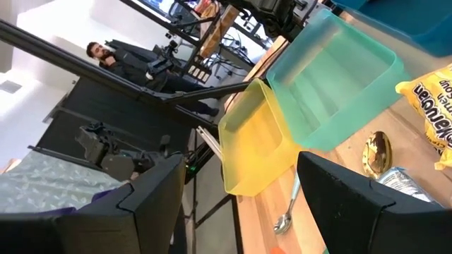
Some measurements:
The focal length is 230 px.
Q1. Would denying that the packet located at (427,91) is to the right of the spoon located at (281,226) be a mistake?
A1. yes

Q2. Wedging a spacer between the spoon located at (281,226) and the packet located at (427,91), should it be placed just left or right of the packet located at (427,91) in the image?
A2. left

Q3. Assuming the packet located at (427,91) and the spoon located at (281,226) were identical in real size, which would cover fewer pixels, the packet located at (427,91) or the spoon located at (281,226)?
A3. the spoon

